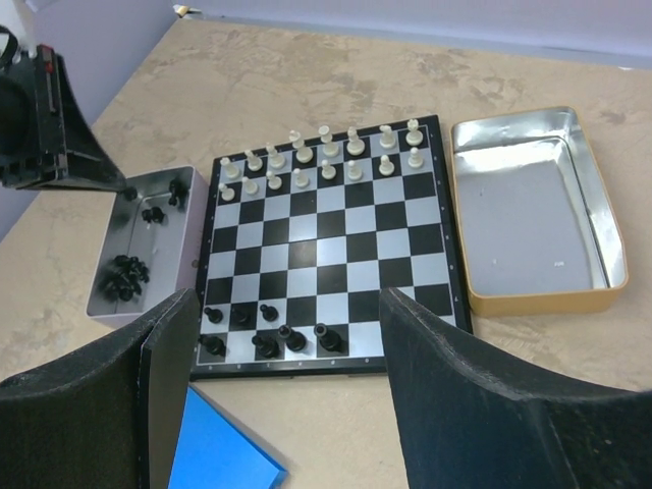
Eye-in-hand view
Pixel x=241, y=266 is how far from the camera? 48.2 centimetres
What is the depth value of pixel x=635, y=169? 43.9 centimetres
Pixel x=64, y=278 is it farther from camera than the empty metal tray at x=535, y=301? yes
